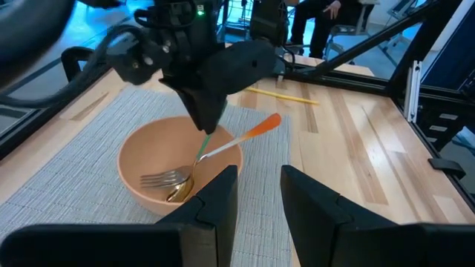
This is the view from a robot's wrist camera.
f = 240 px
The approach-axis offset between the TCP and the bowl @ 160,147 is 0.217 m.
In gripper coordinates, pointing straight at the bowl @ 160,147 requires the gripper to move down.
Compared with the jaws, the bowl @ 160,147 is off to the left.
